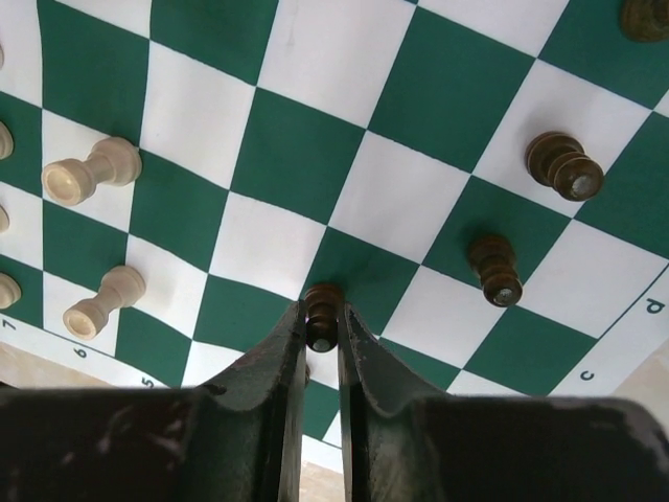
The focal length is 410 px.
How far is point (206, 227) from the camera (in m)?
0.15
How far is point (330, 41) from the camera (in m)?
0.12
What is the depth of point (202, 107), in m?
0.14
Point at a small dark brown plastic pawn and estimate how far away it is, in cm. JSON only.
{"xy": [491, 253], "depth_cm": 13.3}
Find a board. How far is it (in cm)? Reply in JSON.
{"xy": [338, 141], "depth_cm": 13.4}
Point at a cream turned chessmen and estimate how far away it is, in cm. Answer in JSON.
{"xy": [70, 180], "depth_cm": 12.2}
